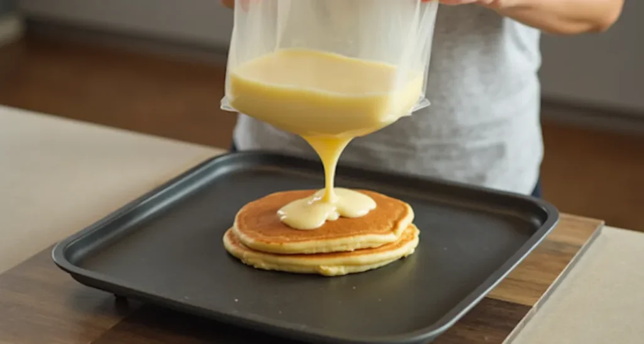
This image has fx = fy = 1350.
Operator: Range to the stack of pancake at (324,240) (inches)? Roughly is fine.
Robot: 44 inches
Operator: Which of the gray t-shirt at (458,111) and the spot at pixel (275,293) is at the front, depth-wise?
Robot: the spot at pixel (275,293)
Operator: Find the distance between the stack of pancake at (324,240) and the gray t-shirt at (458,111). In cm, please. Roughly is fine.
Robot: 34 centimeters
